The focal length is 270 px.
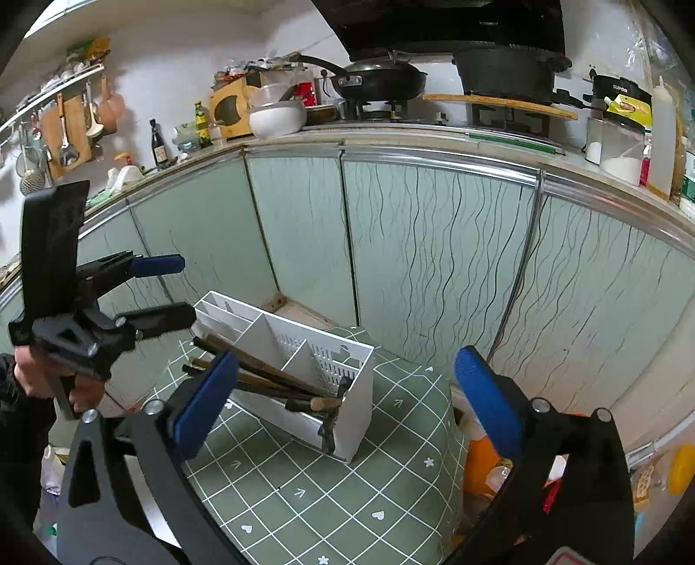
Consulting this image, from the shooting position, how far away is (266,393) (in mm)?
228

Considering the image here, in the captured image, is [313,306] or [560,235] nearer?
[560,235]

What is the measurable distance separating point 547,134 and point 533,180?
0.342 meters

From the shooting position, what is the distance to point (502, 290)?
19.69 inches

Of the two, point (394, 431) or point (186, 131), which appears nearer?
point (394, 431)

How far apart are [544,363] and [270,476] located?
0.617m

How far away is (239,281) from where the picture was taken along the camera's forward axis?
3.392ft

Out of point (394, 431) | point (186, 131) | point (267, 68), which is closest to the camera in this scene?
point (394, 431)

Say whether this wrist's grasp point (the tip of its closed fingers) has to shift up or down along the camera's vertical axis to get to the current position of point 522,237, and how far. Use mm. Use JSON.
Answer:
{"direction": "up", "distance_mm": 113}

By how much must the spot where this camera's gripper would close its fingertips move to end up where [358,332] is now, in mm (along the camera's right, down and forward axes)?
(26, 74, 415)

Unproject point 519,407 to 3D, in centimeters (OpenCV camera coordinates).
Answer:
(5.7, 4.2, 6.6)

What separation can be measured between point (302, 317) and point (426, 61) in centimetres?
123.2

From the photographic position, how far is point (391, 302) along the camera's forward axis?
76.4cm

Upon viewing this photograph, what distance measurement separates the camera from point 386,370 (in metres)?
0.439

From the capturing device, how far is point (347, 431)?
0.248m

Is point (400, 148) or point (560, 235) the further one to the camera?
point (400, 148)

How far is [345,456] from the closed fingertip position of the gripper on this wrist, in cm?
23.7

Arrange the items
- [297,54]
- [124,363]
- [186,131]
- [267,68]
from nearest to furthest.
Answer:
[297,54] → [124,363] → [267,68] → [186,131]

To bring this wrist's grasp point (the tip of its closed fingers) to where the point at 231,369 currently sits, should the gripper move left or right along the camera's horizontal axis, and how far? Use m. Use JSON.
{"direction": "left", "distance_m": 0.048}

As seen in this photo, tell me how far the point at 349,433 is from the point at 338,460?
0.319 ft

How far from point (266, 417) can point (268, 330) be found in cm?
12.4

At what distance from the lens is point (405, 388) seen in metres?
0.397

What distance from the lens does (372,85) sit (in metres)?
0.633

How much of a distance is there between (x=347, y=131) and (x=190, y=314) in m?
0.589

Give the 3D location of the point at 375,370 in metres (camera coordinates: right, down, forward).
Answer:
(0.053, 0.158, 0.441)

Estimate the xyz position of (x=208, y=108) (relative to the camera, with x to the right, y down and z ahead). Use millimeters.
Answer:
(-737, -918, 1085)

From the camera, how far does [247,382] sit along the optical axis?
0.716 ft
